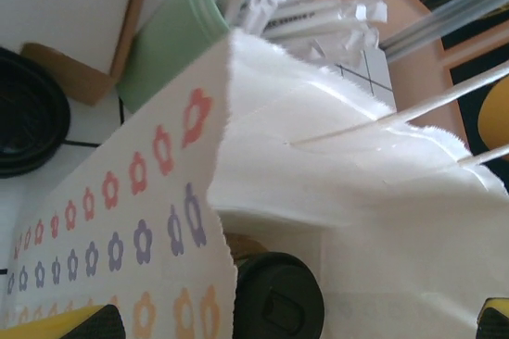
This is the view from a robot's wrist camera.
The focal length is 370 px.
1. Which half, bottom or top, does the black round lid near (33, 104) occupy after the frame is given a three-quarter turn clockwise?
Bottom
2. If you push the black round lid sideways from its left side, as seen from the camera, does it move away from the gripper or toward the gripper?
Toward the gripper
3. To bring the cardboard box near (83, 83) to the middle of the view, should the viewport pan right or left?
Left
